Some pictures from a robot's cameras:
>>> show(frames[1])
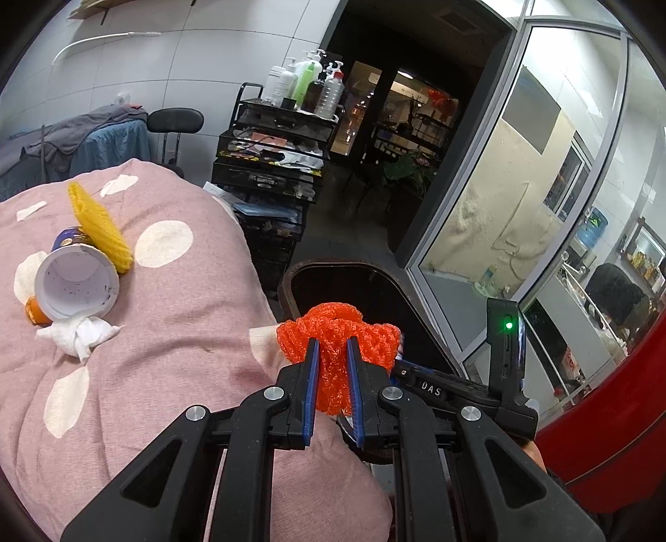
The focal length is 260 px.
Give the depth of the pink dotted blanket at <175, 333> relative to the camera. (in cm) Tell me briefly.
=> Around 14.9 cm.
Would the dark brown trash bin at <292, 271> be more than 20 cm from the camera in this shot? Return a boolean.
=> true
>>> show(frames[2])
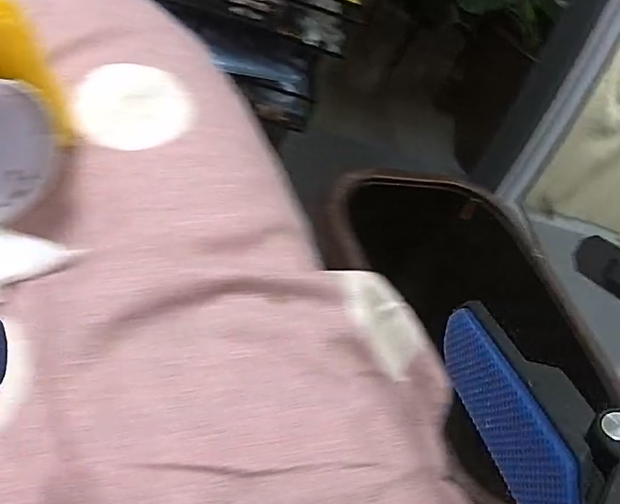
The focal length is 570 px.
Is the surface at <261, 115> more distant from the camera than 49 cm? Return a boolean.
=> true
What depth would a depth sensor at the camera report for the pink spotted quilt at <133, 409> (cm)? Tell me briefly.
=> Approximately 17.4 cm.
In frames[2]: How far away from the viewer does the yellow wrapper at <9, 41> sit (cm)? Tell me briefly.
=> 19.8 cm from the camera.
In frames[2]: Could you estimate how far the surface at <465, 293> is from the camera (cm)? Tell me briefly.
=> 53.2 cm from the camera.
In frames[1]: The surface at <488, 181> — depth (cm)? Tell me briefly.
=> Looks like 135.9 cm.
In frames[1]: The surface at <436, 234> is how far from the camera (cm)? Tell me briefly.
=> 158.5 cm, roughly.
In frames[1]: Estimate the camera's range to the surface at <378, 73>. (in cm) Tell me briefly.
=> The depth is 313.2 cm.
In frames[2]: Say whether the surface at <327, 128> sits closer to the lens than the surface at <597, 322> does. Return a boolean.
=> false
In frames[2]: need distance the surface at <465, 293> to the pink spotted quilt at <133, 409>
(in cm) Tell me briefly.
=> About 41.3 cm apart.
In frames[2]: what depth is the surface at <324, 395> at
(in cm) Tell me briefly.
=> About 20.4 cm from the camera.
